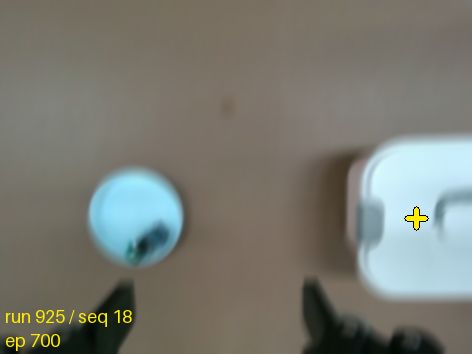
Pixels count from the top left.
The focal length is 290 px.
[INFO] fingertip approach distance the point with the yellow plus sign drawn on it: 25 centimeters
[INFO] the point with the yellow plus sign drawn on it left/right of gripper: right
